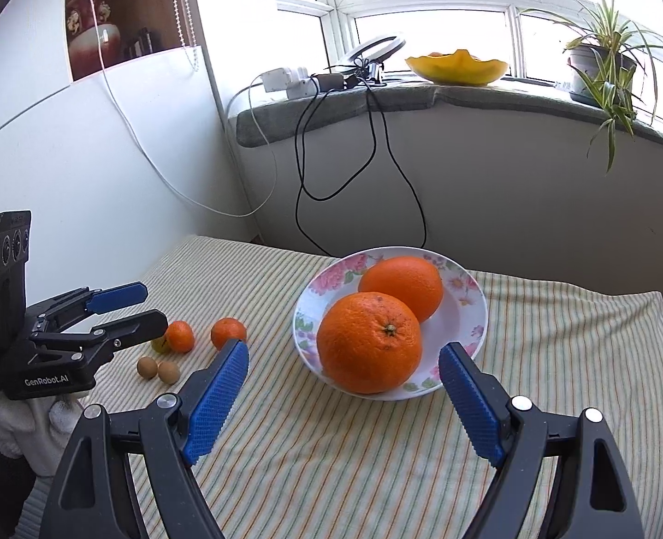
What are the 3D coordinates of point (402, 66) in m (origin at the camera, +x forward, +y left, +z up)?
(0.801, -0.247, 0.724)

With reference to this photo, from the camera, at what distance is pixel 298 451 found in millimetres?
186

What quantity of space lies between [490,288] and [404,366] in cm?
17.0

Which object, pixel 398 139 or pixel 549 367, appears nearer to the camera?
pixel 549 367

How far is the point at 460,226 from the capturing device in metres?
0.474

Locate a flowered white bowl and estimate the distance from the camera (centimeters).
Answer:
[471,296], 24.3 centimeters

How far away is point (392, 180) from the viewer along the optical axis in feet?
1.576

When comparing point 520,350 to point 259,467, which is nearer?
point 259,467

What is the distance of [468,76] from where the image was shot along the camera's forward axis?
1.081 feet

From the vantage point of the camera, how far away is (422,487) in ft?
0.485

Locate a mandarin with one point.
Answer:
(229, 331)

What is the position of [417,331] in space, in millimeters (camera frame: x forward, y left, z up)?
(187, -59, -43)

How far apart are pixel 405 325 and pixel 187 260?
1.351ft

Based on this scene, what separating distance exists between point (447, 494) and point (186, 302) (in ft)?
1.257

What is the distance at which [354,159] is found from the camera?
48.2 centimetres

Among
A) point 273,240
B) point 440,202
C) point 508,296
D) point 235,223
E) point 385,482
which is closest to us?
point 385,482

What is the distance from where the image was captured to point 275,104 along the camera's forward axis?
0.487 m

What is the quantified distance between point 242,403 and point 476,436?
0.221 meters

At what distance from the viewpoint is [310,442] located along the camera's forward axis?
19.2 cm
